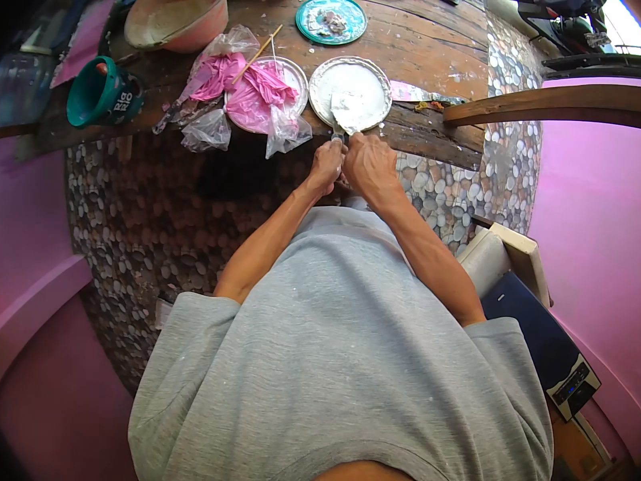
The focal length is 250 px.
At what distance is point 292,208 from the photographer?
1.240 ft

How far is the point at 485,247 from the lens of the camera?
0.990 meters

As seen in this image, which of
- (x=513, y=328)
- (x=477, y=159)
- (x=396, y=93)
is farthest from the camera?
(x=477, y=159)

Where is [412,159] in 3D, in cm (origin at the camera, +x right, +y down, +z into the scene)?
(49.6, -44.5, 122.5)

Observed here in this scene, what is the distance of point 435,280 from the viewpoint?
0.969 feet

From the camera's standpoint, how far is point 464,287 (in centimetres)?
28.5

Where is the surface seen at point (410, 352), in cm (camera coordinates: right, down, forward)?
(7.8, 9.8, 18.9)

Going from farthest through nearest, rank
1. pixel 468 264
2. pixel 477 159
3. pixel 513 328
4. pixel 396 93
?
pixel 468 264
pixel 477 159
pixel 396 93
pixel 513 328

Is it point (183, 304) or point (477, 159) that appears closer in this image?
point (183, 304)

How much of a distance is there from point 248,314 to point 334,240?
0.462 ft

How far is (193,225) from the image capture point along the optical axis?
1.266 metres

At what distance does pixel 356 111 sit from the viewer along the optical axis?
471 mm

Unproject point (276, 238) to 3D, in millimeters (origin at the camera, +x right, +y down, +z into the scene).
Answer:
(-66, -3, 366)

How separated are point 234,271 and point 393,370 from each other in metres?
0.245

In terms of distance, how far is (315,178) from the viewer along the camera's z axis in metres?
0.394

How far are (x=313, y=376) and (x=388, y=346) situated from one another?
7.9cm

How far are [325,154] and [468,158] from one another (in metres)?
0.390

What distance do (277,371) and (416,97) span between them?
588 mm

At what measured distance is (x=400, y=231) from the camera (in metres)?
0.304

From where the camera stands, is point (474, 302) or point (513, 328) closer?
point (513, 328)

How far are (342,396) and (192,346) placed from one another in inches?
5.64

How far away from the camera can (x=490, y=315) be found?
2.944 ft

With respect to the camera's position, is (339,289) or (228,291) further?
(228,291)
